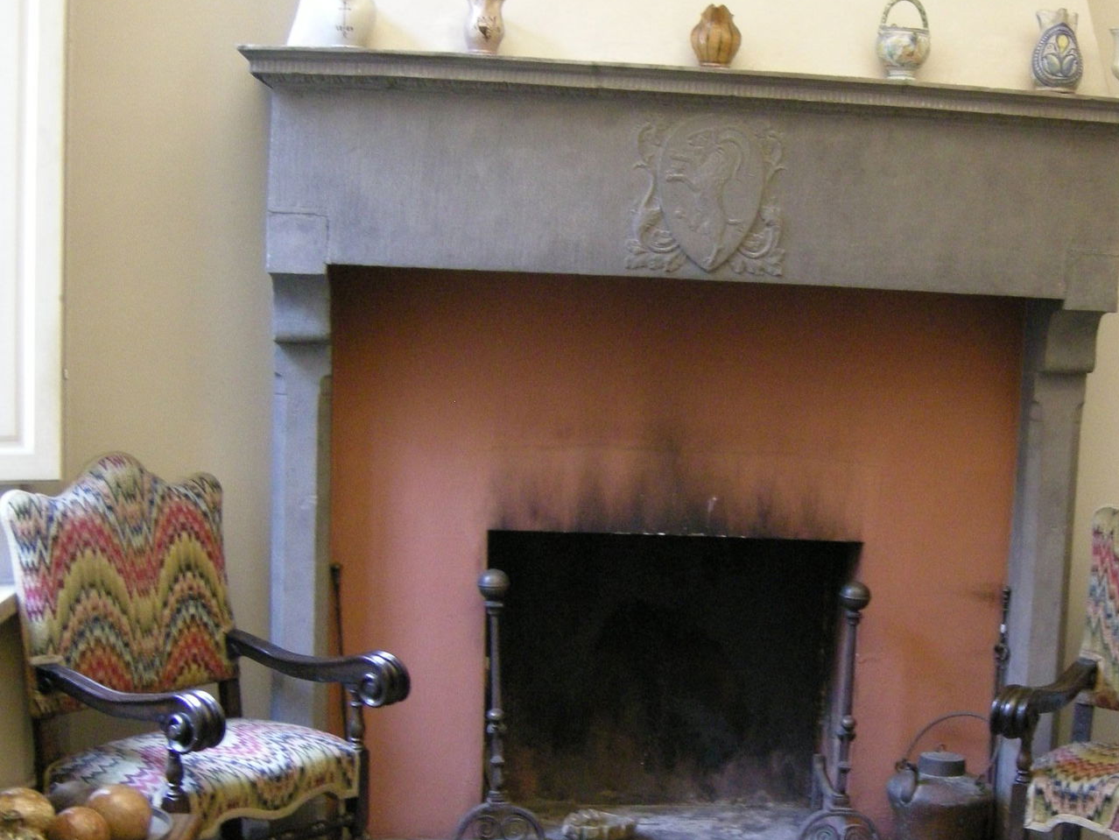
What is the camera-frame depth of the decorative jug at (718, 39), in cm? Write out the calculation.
Edges: (715, 4), (715, 67)
Physical span across the view ≈ 15.7 cm
Span in the image = 67 − 4 = 63 px
Focal length ≈ 1940 px
Depth = focal length × physical span ÷ span in the image = 1940 × 15.7 ÷ 63 = 483.5 cm
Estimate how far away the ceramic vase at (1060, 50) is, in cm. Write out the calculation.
Edges: (1059, 8), (1059, 92)
Physical span across the view ≈ 21.2 cm
Span in the image = 92 − 8 = 84 px
Depth = focal length × physical span ÷ span in the image = 1940 × 21.2 ÷ 84 = 489.6 cm
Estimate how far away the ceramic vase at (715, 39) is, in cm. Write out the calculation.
Edges: (714, 4), (714, 66)
Physical span across the view ≈ 15.4 cm
Span in the image = 66 − 4 = 62 px
Depth = focal length × physical span ÷ span in the image = 1940 × 15.4 ÷ 62 = 481.9 cm
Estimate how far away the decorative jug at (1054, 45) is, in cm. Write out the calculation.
Edges: (1059, 8), (1059, 92)
Physical span across the view ≈ 21.2 cm
Span in the image = 92 − 8 = 84 px
Depth = focal length × physical span ÷ span in the image = 1940 × 21.2 ÷ 84 = 489.6 cm
